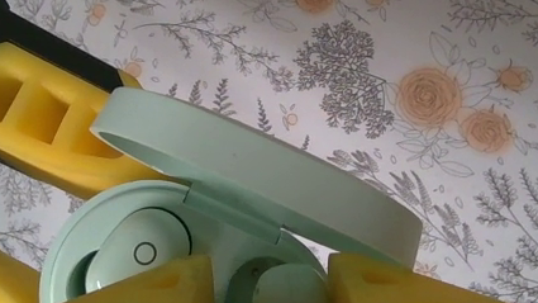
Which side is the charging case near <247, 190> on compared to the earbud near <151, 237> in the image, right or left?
right

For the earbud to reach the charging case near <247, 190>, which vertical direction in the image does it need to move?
up

